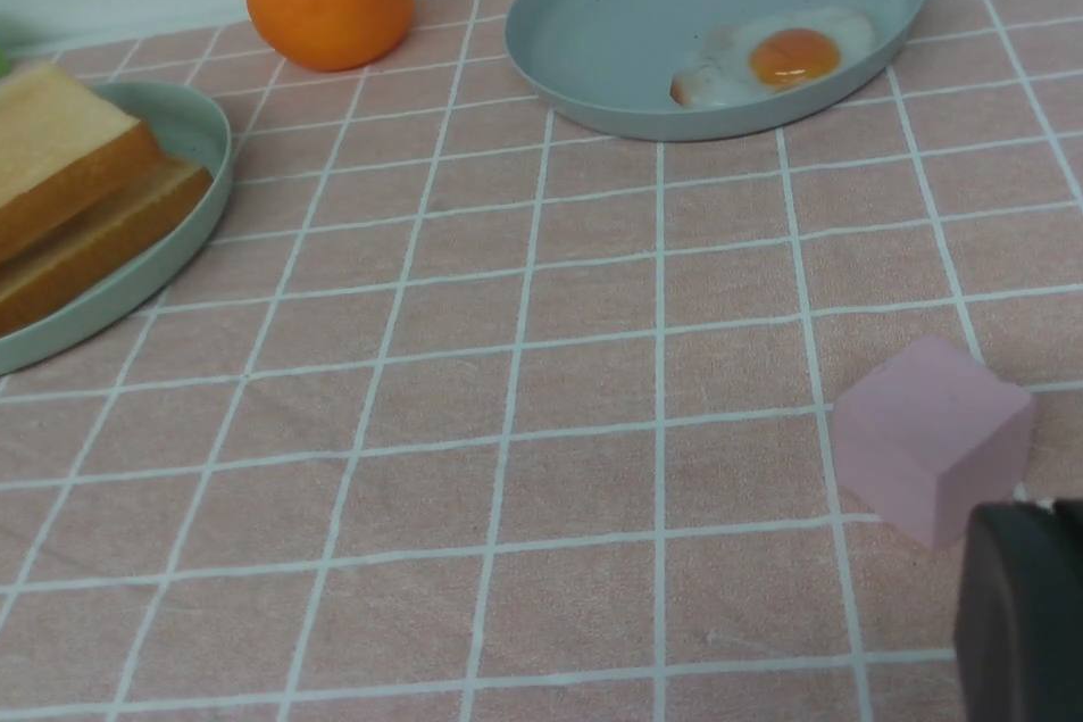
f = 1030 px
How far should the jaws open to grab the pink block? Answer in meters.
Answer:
0.049 m
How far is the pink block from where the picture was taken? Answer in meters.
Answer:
0.245 m
